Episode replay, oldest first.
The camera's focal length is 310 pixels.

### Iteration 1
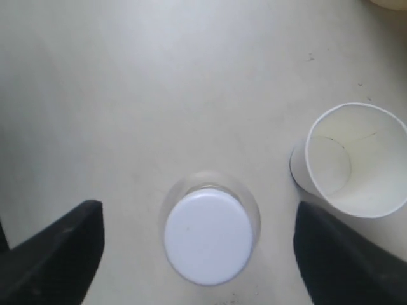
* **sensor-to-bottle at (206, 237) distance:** 0.13 m

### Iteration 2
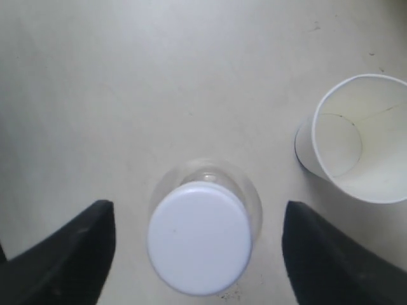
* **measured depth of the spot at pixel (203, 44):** 0.28 m
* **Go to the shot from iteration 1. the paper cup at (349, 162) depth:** 0.29 m
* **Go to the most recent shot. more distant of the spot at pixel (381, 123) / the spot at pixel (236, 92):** the spot at pixel (236, 92)
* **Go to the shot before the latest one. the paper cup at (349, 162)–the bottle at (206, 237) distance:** 0.20 m
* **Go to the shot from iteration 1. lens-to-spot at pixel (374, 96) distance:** 0.30 m
